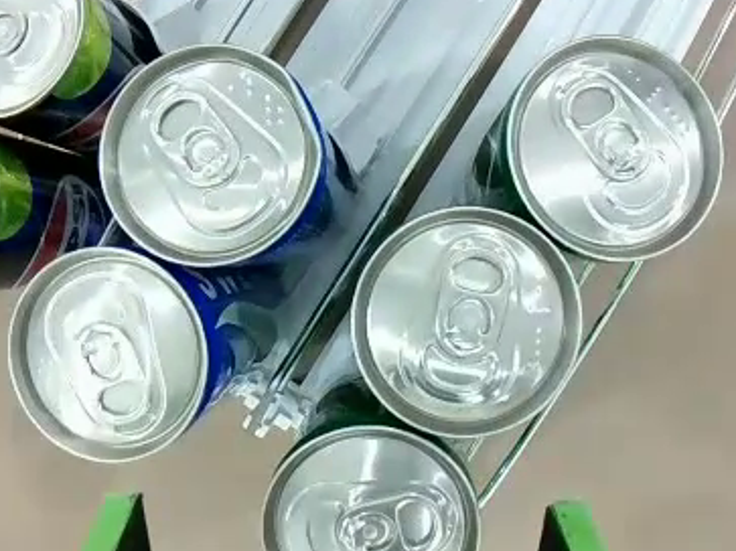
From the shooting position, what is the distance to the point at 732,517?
0.986 feet

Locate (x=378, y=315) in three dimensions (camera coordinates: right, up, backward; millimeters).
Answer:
(2, -9, -161)

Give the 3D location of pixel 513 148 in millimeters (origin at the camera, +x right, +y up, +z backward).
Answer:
(33, 28, -160)

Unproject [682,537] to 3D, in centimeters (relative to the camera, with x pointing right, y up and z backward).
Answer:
(14.7, -11.9, -30.2)

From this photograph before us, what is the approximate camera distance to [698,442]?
300mm

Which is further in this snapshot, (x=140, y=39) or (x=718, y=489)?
(x=718, y=489)

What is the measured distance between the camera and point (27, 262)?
204 mm

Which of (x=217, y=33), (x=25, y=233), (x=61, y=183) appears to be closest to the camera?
(x=25, y=233)

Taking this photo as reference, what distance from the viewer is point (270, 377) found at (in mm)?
300

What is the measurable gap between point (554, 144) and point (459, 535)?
9.3 cm

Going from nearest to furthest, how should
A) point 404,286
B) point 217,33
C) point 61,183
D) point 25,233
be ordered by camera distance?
point 404,286, point 25,233, point 61,183, point 217,33

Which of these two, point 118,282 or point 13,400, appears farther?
point 13,400

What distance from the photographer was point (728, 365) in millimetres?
298

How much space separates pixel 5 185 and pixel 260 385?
0.487ft

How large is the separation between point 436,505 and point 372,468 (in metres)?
0.02

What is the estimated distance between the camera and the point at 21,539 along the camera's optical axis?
1.033 ft

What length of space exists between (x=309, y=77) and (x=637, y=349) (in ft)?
0.59

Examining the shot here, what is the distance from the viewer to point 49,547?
315 millimetres

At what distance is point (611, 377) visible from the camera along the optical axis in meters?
0.30

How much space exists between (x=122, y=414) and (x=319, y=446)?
0.05 metres

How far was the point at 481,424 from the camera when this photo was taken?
0.536 feet

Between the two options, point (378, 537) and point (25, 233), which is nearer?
point (378, 537)

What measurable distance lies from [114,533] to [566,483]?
23.1 centimetres
